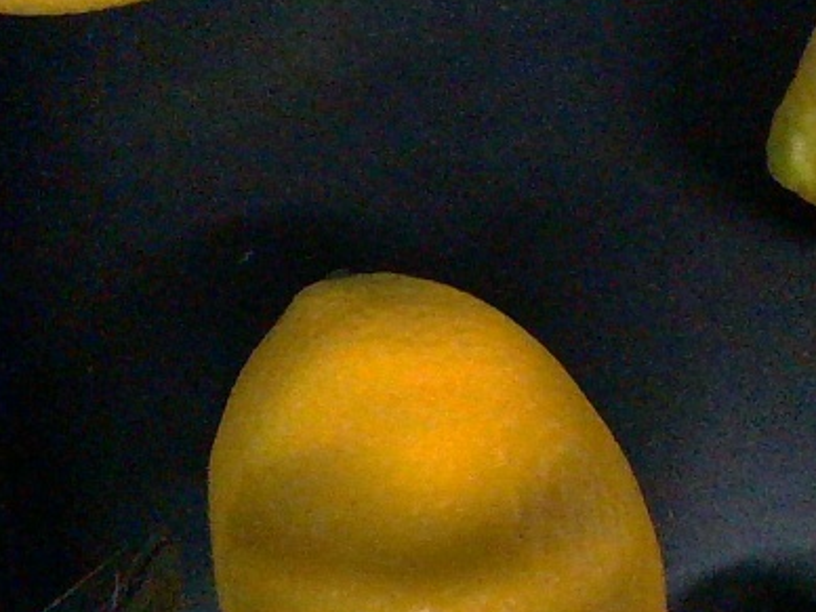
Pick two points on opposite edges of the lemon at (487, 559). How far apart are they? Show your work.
Real span ≈ 6.2 cm
Endpoints: (215, 588), (656, 542)
Span in pixels = √((656 − 215)² + (588 − 542)²) = 443 px
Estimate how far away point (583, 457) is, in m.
0.113
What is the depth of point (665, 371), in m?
0.154
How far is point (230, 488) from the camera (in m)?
0.114
